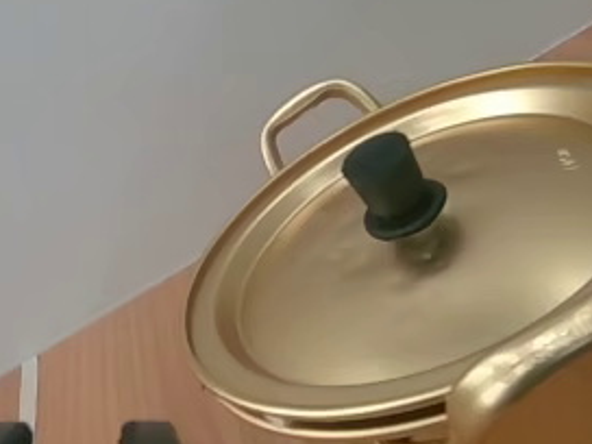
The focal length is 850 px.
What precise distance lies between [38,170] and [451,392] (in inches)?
12.37

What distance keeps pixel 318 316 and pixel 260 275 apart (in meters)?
0.051

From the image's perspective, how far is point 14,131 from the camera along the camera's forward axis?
1.434 ft

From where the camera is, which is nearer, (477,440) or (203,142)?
(477,440)

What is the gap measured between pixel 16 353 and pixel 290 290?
274 mm

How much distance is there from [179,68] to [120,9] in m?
0.044

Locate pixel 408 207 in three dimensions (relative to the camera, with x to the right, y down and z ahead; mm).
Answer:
(34, -4, 270)

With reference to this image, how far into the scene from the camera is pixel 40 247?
1.541ft

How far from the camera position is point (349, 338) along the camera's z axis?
0.249 meters

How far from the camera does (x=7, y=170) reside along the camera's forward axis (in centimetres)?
44.5

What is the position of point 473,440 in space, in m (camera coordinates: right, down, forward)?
(0.040, 0.051, 0.201)

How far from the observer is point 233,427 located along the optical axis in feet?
1.178

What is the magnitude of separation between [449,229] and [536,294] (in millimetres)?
42

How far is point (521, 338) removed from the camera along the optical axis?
0.191 metres

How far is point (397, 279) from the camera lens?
0.256 m

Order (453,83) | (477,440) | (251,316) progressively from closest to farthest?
(477,440) → (251,316) → (453,83)

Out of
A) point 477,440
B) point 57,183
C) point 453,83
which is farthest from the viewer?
point 57,183

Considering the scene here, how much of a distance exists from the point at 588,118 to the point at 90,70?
251 millimetres

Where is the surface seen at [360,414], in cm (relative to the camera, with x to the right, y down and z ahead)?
(1.6, 4.9, 21.9)

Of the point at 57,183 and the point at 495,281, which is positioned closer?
the point at 495,281

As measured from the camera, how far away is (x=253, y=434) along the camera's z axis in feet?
1.146

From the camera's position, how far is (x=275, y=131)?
0.367 meters

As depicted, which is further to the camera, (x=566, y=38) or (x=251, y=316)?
(x=566, y=38)
